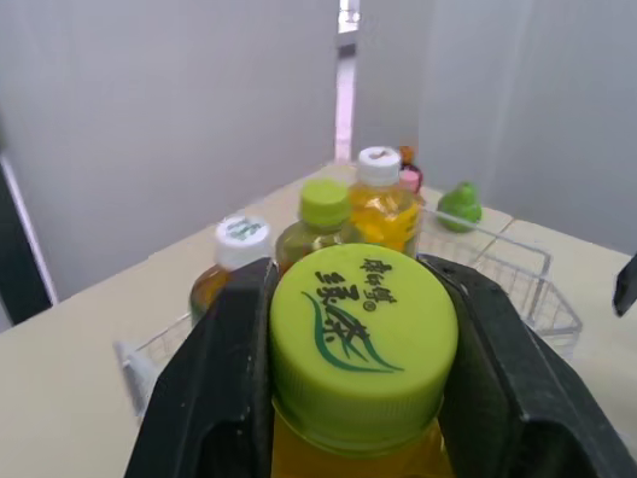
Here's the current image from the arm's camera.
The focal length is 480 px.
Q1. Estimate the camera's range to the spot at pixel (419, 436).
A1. It's about 7.7 centimetres away.

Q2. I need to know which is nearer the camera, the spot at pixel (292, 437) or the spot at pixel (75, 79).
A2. The spot at pixel (292, 437), I think.

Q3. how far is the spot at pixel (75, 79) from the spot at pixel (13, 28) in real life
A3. That's roughly 10.4 centimetres.

